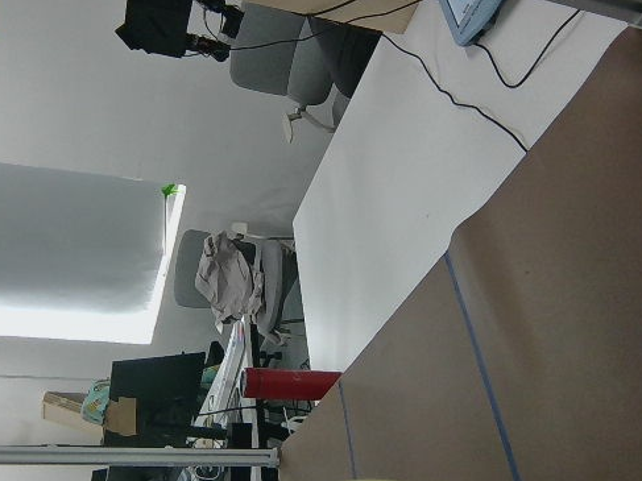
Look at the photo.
Find how much deeper the surface at 239,352 is than the surface at 529,294 in this image. Answer in a sentence.

Relative to the camera, the surface at 239,352 is deeper than the surface at 529,294 by 161.0 centimeters.

How far away does the surface at 411,175 sit from the point where this was shot? Answer in a sentence.

Along the camera's viewing axis, the surface at 411,175 is 116.0 centimeters out.

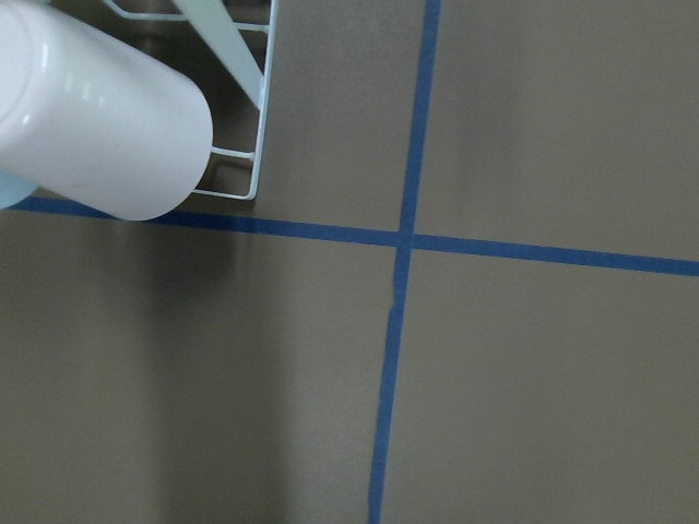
How far away does the cream cup at 93,121 sit from the point where this was shot? Answer in a sentence.

Along the camera's viewing axis, the cream cup at 93,121 is 18.0 centimeters out.

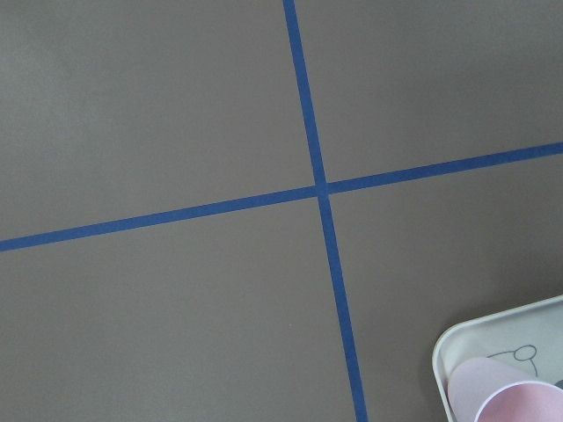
How far away does the pink cup at 511,396 sit from the point where this was shot? Answer in a sentence.

Along the camera's viewing axis, the pink cup at 511,396 is 33.6 centimeters out.

